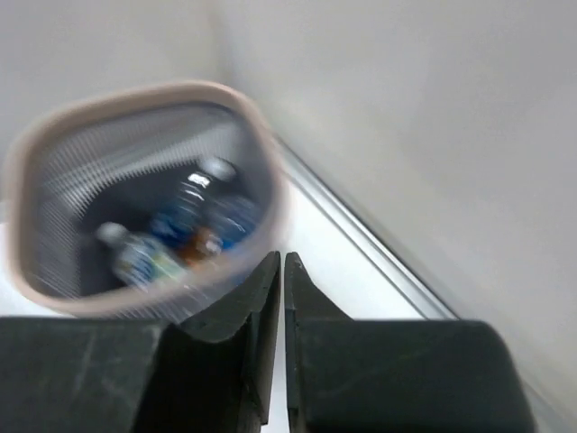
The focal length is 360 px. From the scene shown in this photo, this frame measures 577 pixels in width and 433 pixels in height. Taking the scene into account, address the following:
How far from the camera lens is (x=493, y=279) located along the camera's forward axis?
48.6 centimetres

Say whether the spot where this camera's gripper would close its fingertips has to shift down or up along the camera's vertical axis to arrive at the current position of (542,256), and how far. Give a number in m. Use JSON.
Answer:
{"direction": "down", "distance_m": 0.030}

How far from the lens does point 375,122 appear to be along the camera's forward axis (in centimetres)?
52.9

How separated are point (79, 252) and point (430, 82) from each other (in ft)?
1.490

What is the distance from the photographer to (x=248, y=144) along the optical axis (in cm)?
42.0

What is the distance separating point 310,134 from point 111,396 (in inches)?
27.15

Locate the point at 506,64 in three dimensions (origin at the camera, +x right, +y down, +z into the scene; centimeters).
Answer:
(20.1, -14.3, 33.6)

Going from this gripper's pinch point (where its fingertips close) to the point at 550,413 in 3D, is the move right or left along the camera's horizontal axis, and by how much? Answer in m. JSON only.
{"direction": "right", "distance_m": 0.026}

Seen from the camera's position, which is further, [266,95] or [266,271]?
[266,95]

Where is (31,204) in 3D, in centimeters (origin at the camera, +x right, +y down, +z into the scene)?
(-25.5, -0.9, 33.6)

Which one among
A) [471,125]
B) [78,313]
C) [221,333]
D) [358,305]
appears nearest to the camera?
[221,333]

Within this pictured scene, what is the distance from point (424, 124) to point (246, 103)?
229mm

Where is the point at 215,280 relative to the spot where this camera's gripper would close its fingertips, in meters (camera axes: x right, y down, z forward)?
(-0.065, 0.040, 0.162)

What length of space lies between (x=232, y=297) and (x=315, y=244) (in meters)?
0.557

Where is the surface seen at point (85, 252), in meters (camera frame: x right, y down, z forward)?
(-0.250, 0.045, 0.414)

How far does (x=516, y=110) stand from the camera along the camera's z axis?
350 millimetres

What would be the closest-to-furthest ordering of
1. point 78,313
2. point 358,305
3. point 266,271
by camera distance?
point 266,271, point 78,313, point 358,305

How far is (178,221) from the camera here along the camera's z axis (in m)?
0.527

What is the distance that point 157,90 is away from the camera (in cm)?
41.0

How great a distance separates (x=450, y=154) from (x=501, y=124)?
0.261 ft

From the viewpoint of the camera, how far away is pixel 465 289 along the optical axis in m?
0.543

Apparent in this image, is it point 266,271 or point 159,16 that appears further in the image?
point 159,16

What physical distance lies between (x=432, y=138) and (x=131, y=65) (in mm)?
598

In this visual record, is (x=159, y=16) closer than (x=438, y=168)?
No

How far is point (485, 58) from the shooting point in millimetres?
349

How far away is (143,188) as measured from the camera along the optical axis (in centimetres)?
49.7

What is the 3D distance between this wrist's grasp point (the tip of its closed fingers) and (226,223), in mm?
389
